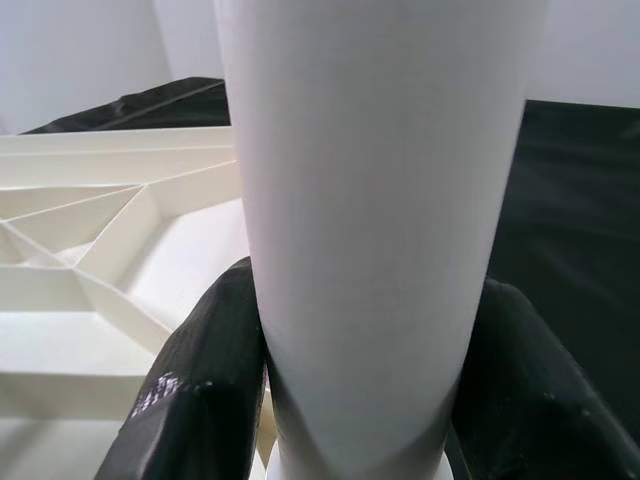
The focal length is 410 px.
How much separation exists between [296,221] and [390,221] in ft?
0.04

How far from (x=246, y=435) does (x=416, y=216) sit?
42mm

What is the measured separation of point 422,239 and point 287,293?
0.78 inches

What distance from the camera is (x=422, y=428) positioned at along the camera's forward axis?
0.212ft

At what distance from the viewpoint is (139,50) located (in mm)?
832

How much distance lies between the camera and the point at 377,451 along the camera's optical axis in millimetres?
65

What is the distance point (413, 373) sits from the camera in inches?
2.29

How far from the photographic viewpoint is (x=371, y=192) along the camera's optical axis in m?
0.05

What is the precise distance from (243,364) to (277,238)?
0.02m

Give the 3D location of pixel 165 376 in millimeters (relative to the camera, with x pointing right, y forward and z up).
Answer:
(-22, 58, -20)

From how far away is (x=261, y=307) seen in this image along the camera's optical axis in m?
0.06

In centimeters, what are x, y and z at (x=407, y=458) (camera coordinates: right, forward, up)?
(1.4, 6.7, -3.7)

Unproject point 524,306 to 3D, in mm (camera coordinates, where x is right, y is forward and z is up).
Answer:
(34, 67, -12)

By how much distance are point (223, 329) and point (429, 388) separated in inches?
1.29

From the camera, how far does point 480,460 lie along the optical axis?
0.06 meters

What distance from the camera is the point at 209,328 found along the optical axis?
0.208 ft

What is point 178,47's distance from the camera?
33.44 inches
